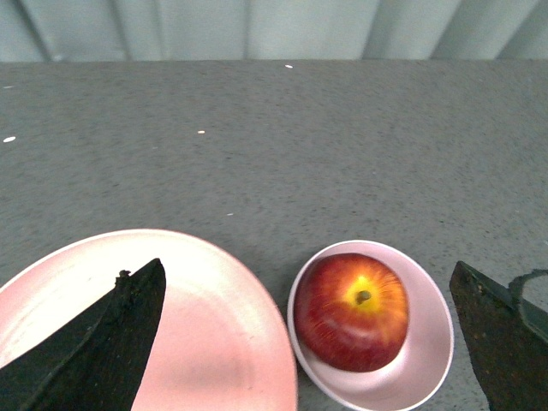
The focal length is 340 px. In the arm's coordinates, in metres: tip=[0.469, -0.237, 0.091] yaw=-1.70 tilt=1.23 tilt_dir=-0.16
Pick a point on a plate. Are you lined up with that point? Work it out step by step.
Plate: at (221, 355)
Going straight down, the gripper lands at: (258, 400)
Error right in the image ≈ -0.029 m
Error up in the image ≈ 0.030 m
Image right, in the arm's axes = (cos(yaw), sin(yaw)) = (cos(-1.70), sin(-1.70)) = (-0.129, -0.992)
Image up, in the arm's axes = (-sin(yaw), cos(yaw)) = (0.992, -0.129)
Move = error right · image right + error up · image up = -0.029 · (-0.129, -0.992) + 0.030 · (0.992, -0.129) = (0.034, 0.025) m
Goal = tip + move = (0.469, -0.237) + (0.034, 0.025) = (0.503, -0.212) m
Length of the move = √(0.034² + 0.025²) = 0.042 m
Lined up (within 0.02 m)? 0.042 ≥ 0.02, so no
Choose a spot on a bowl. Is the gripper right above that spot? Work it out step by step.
Bowl: at (404, 384)
Going straight down, the gripper lands at: (258, 400)
Error right in the image ≈ 0.102 m
Error up in the image ≈ 0.010 m
Image right, in the arm's axes = (cos(yaw), sin(yaw)) = (cos(-1.70), sin(-1.70)) = (-0.129, -0.992)
Image up, in the arm's axes = (-sin(yaw), cos(yaw)) = (0.992, -0.129)
Move = error right · image right + error up · image up = 0.102 · (-0.129, -0.992) + 0.010 · (0.992, -0.129) = (-0.003, -0.102) m
Goal = tip + move = (0.469, -0.237) + (-0.003, -0.102) = (0.466, -0.339) m
Length of the move = √((-0.003)² + (-0.102)²) = 0.102 m
Lined up (within 0.02 m)? 0.102 ≥ 0.02, so no
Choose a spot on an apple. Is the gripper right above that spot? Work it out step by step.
Apple: at (351, 312)
Going straight down, the gripper lands at: (258, 400)
Error right in the image ≈ 0.053 m
Error up in the image ≈ 0.041 m
Image right, in the arm's axes = (cos(yaw), sin(yaw)) = (cos(-1.70), sin(-1.70)) = (-0.129, -0.992)
Image up, in the arm's axes = (-sin(yaw), cos(yaw)) = (0.992, -0.129)
Move = error right · image right + error up · image up = 0.053 · (-0.129, -0.992) + 0.041 · (0.992, -0.129) = (0.034, -0.058) m
Goal = tip + move = (0.469, -0.237) + (0.034, -0.058) = (0.503, -0.295) m
Length of the move = √(0.034² + (-0.058)²) = 0.067 m
Lined up (within 0.02 m)? 0.067 ≥ 0.02, so no
